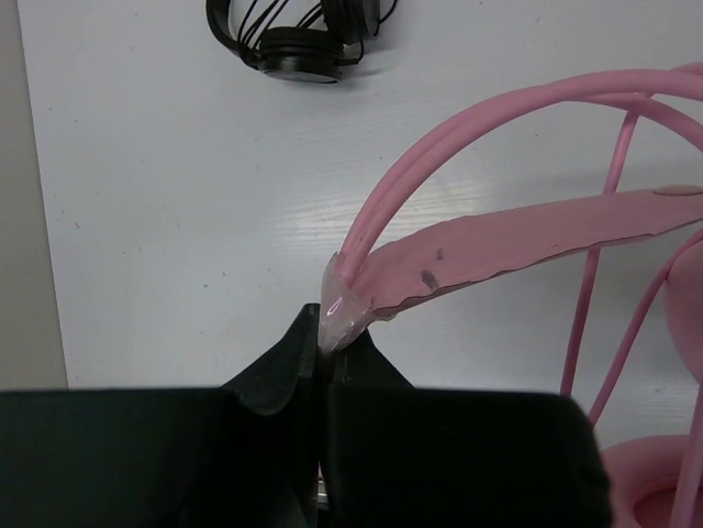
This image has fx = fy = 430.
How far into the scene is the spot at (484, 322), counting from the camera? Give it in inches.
~14.1 inches
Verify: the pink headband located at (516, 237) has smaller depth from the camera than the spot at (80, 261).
Yes
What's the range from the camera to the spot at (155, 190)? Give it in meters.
~0.451 meters
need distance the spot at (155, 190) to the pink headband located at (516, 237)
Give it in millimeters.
~425 millimeters
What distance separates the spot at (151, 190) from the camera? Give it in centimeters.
~45.3 centimeters
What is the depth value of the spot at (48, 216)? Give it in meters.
~0.501 meters
